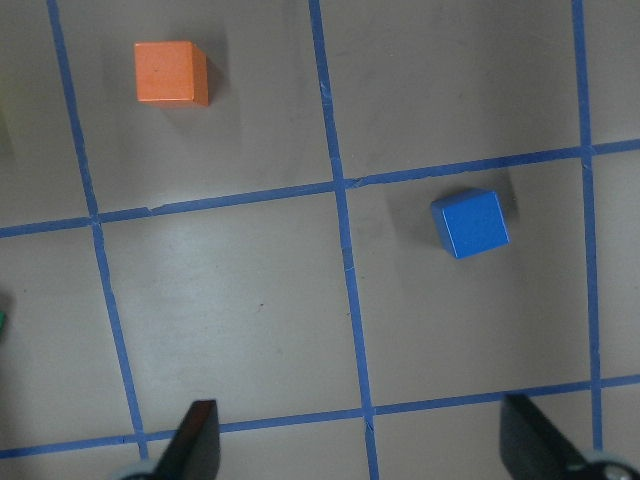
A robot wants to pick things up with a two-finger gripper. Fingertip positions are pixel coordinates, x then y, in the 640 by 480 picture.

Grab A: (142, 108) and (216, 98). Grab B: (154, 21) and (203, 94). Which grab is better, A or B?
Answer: A

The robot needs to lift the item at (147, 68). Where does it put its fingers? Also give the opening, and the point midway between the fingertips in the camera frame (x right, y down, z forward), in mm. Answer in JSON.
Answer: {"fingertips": [[156, 33], [191, 123]], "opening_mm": 85, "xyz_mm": [-138, -144, 420]}

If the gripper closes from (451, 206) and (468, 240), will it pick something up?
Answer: No

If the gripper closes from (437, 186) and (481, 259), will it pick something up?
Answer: Yes

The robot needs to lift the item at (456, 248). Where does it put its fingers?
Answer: [[429, 233], [503, 208]]

